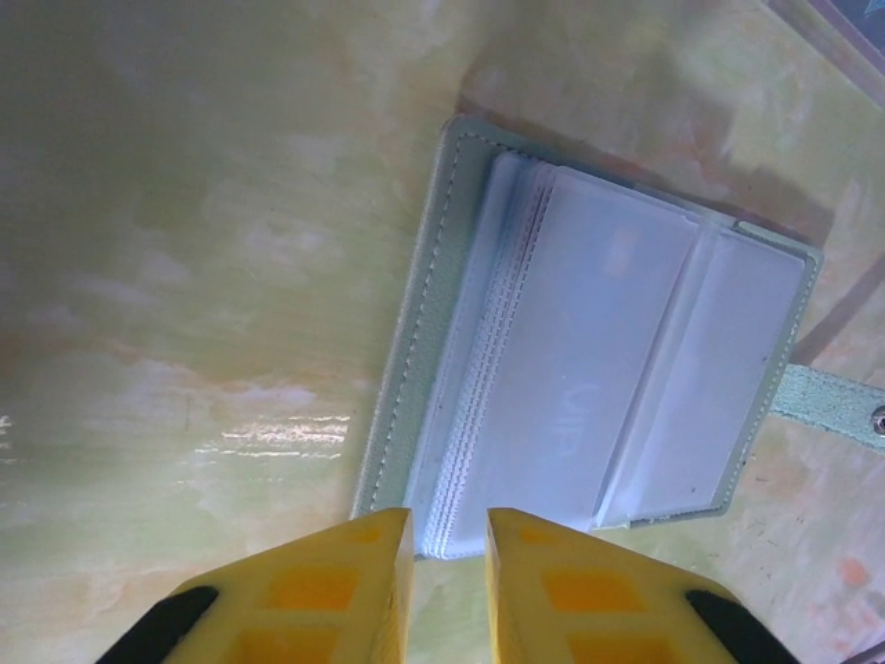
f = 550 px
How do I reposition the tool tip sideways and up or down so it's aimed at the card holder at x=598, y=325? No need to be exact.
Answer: 4 cm to the right, 1 cm up
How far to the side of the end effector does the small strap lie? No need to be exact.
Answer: 14 cm to the right
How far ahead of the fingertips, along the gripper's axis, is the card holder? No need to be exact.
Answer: 5 cm
